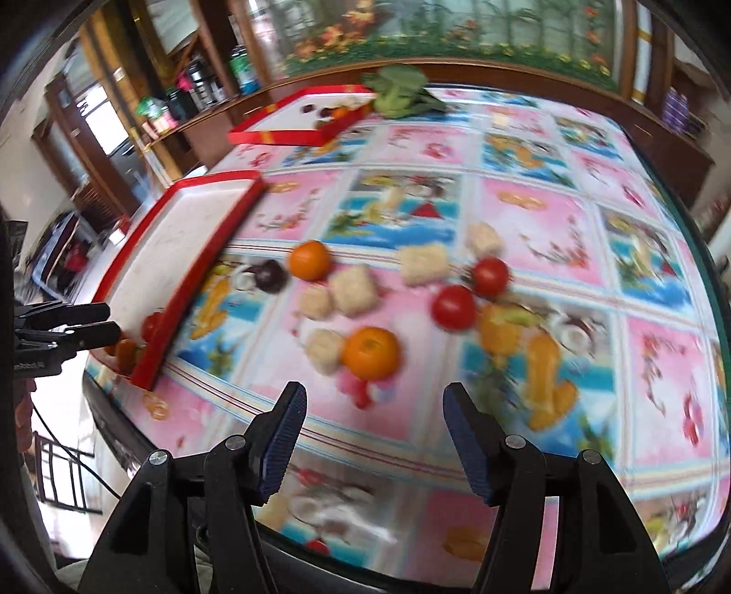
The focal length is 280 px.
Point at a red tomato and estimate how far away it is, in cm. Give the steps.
Position in the image: (491, 275)
Edge pixels: (488, 256), (494, 297)
Apparent size = √((494 − 488)² + (297 − 256)²) = 41 px
Physical size ≈ 2.8 cm
Distance = focal length × physical size ÷ apparent size = 280 × 2.8 ÷ 41 = 19.1 cm
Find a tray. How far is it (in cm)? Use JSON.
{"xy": [280, 122], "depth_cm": 46.2}
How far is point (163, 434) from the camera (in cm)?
17.9
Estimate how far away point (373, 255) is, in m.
0.24
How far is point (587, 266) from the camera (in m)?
0.20
